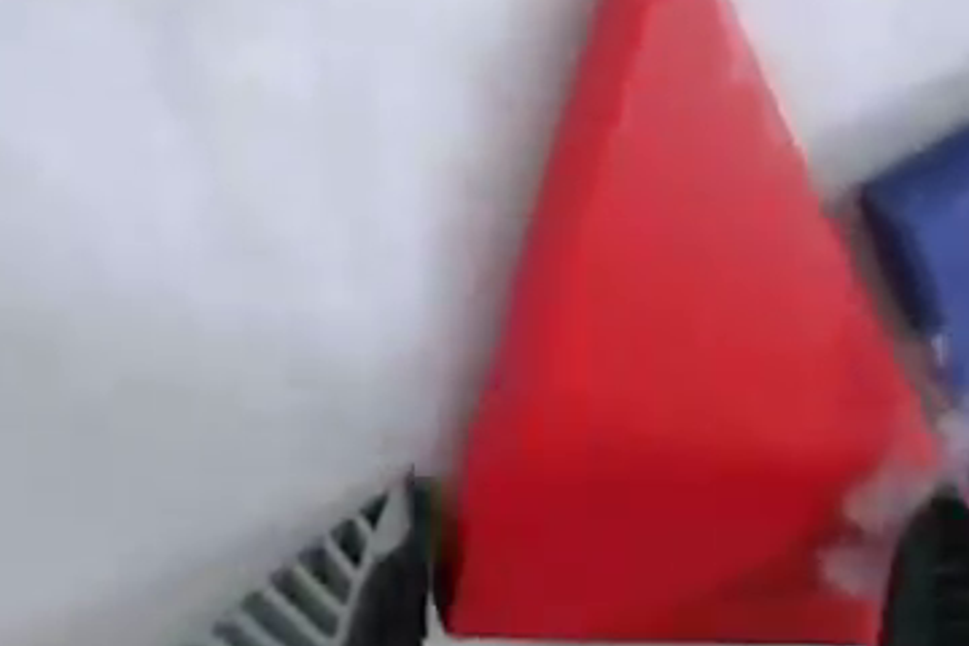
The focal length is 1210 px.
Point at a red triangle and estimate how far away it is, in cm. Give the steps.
Location: (695, 391)
Opposite edges: (522, 253), (895, 361)
Size in pixels = √((895 - 522)² + (361 - 253)²) = 388 px
True size ≈ 3.7 cm
Distance from the camera = focal length · true size / size in pixels = 1210 · 3.7 / 388 = 11.5 cm
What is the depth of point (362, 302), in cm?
10.9
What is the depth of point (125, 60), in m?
0.094
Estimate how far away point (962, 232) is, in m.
0.107
